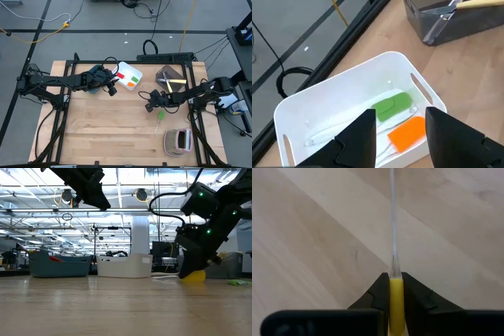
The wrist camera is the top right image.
### Please report the left/right offset of the white bin at (324, 105) from the gripper. Measure in millimetres. Return JSON. Count right as positive.
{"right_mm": -89}

### Distance from the jaw tips to the white bin at (324, 105) along the approach axis in millimetres? Return JSON.
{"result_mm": 223}

